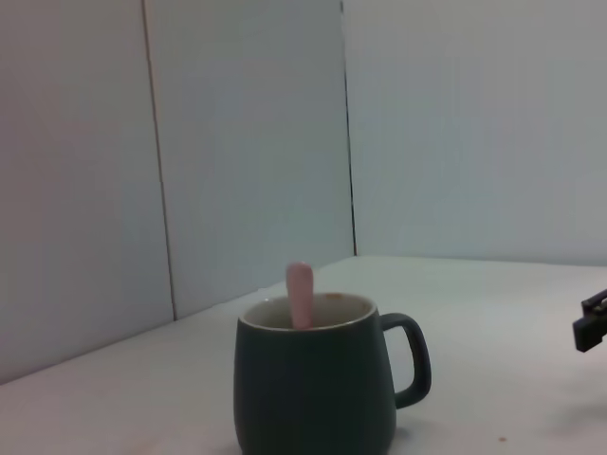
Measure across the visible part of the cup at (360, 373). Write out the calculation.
Actual size: about 12.0 cm
Opposite edges: (234, 373), (430, 373)
Apparent size = 430 - 234 = 196 px
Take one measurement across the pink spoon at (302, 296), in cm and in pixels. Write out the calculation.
Actual size: about 1.5 cm
Opposite edges: (288, 296), (312, 296)
Apparent size = 312 - 288 = 24 px
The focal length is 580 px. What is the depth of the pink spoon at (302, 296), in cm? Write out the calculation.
Depth = focal length * actual size / apparent size = 580 * 1.5 / 24 = 36.2 cm
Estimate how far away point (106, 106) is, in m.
0.57
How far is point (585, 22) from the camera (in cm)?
71.7
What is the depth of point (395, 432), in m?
0.34
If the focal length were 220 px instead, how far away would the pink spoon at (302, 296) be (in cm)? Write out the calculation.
Depth = focal length * actual size / apparent size = 220 * 1.5 / 24 = 13.8 cm
